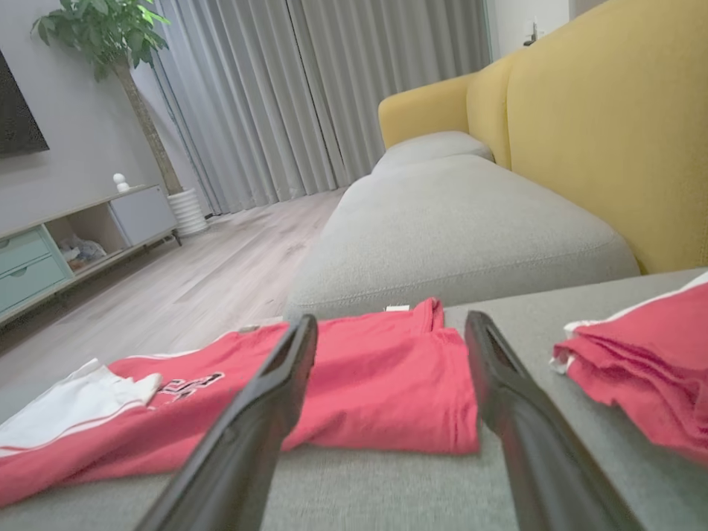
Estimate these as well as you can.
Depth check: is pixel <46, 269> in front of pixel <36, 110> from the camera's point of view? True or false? true
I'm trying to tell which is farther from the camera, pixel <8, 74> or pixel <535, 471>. pixel <8, 74>
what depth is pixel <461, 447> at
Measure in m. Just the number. 0.2
